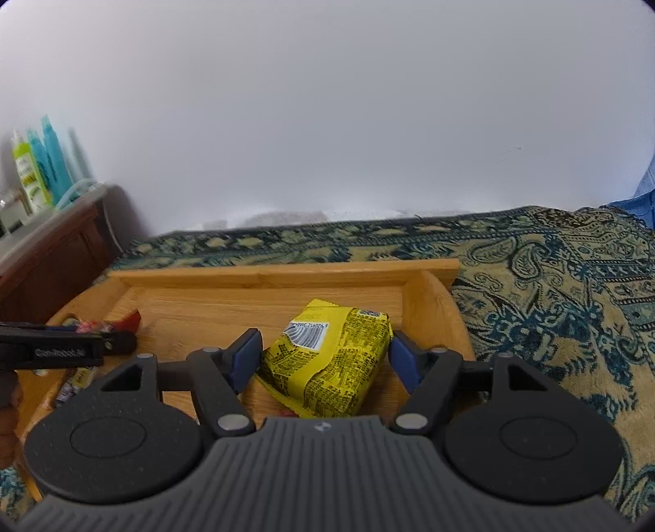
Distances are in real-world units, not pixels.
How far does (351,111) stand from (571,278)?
307 millimetres

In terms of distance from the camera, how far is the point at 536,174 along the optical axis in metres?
0.33

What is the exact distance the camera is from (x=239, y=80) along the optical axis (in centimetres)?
34.8

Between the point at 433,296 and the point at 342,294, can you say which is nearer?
the point at 433,296

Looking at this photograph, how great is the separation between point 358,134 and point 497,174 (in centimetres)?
19.2

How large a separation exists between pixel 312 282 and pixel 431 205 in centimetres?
23.8

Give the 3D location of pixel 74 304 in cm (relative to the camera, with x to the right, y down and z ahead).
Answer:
(-26.8, 4.7, 24.3)

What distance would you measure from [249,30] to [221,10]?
57 millimetres

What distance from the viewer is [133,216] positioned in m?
0.52

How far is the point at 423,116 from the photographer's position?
13.11 inches

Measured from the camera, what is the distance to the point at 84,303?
0.25 meters

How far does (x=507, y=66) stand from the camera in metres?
0.27

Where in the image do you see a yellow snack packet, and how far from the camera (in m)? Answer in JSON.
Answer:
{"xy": [331, 360], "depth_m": 0.121}

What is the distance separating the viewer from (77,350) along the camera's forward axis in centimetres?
13.1

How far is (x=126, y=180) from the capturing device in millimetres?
478

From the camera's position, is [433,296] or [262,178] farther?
[262,178]

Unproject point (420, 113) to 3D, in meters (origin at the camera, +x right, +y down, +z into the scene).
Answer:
(0.118, -0.180, 0.332)

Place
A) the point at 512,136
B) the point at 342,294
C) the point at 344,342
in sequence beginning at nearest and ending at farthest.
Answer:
the point at 344,342, the point at 342,294, the point at 512,136
